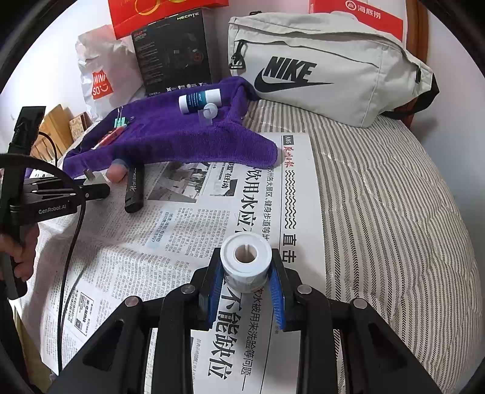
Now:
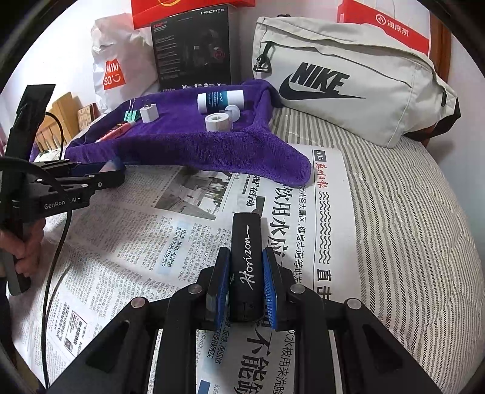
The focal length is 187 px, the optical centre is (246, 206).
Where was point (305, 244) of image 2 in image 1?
[271, 214]
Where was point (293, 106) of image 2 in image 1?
[269, 97]
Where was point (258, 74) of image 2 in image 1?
[234, 71]
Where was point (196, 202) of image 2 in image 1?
[181, 191]
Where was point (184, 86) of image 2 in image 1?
[168, 89]
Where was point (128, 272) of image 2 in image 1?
[125, 250]
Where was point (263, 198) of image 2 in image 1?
[235, 180]
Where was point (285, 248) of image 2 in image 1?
[254, 218]
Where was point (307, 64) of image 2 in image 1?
[277, 58]
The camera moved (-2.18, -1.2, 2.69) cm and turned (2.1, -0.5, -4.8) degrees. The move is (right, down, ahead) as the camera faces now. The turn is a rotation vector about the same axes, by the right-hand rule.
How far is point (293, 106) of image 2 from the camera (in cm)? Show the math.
In image 1: (269, 97)
Lens distortion: too large to triangulate
Depth ≈ 28.8 cm
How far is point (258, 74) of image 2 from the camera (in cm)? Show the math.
In image 1: (234, 71)
Lens distortion: too large to triangulate
Depth ≈ 28.8 cm
